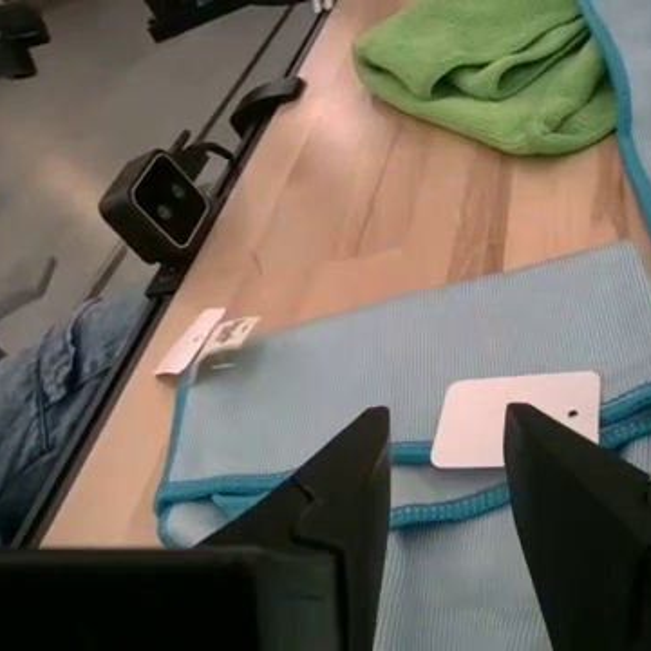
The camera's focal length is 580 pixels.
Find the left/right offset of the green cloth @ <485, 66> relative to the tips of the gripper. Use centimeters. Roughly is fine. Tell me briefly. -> About 4 centimeters right.
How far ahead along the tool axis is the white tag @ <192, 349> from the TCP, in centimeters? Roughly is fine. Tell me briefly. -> 13 centimeters forward.
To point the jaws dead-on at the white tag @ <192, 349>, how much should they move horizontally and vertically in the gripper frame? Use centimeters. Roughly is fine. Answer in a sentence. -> The gripper should go 9 centimeters left and 4 centimeters down.
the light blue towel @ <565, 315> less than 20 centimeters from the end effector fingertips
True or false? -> True
